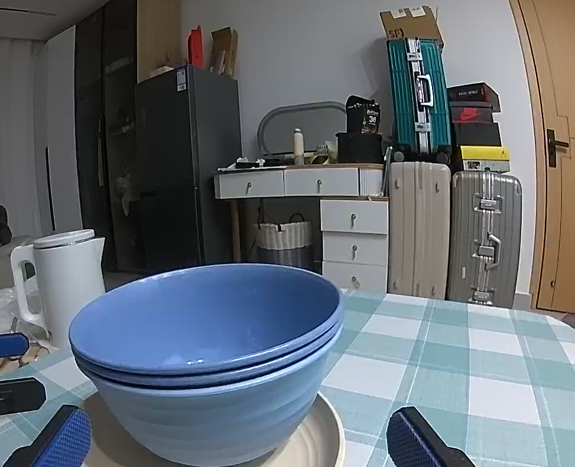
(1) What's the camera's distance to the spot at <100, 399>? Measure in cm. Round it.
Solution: The spot at <100, 399> sits about 27 centimetres away.
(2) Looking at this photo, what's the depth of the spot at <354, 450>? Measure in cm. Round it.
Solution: About 26 centimetres.
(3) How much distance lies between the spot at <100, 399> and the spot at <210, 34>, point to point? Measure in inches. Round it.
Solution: About 142 inches.
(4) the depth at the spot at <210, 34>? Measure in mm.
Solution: It's 3123 millimetres away.
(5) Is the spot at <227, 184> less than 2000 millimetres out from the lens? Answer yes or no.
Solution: No.
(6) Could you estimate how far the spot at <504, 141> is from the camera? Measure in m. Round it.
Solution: The spot at <504, 141> sits about 2.21 metres away.
